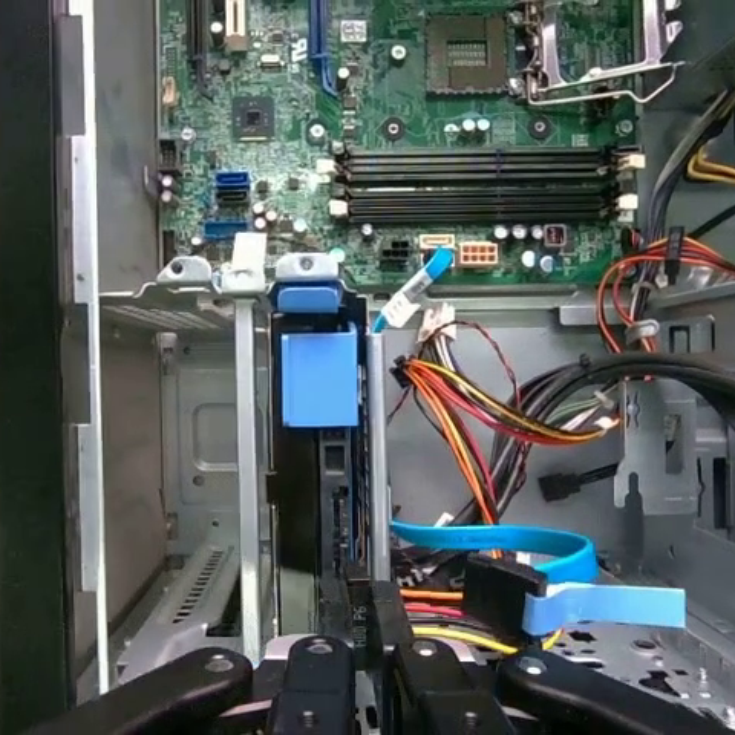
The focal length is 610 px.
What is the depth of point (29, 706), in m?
0.153
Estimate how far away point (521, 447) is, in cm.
26.6
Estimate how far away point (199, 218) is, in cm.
30.7
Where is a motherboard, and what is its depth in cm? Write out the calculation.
Pixel: (369, 133)
Opposite edges: (160, 145), (634, 145)
Size in the image = 634 − 160 = 474 px
Physical size ≈ 23.9 cm
Depth = focal length × physical size / size in the image = 610 × 23.9 / 474 = 30.8 cm
